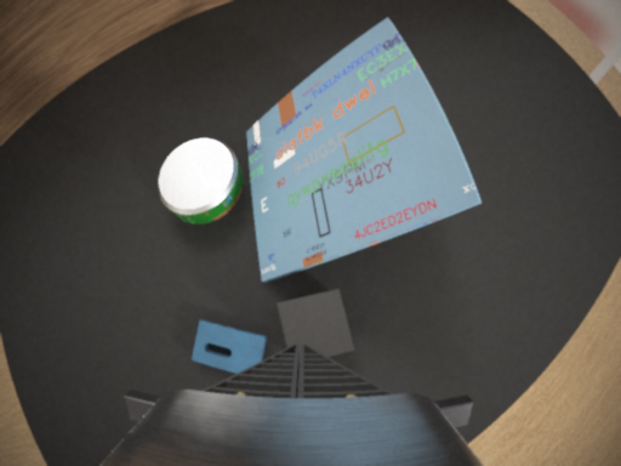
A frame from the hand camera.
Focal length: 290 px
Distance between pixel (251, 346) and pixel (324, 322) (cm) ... 7
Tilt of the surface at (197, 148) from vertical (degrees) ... 90
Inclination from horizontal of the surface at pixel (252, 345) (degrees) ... 0
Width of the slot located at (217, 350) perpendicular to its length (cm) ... 1
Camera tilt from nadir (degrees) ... 17
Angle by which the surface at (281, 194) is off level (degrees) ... 45
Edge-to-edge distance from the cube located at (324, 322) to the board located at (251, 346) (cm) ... 2
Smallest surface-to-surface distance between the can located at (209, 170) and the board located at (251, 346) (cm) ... 9
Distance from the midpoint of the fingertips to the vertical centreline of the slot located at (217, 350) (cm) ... 8
